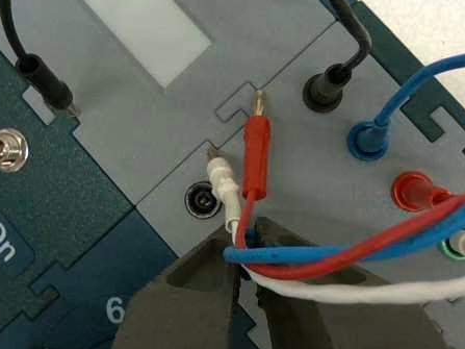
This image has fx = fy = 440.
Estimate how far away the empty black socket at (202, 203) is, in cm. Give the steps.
Physical size ≈ 1.3 cm
Endpoints: (192, 184), (209, 217)
Size in the image = sqrt((209 - 192)^2 + (217 - 184)^2) = 37 px
Depth = focal length * physical size / size in the image = 440 * 1.3 / 37 = 15.5 cm
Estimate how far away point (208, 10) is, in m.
0.152
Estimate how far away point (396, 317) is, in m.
0.076
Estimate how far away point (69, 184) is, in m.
0.160
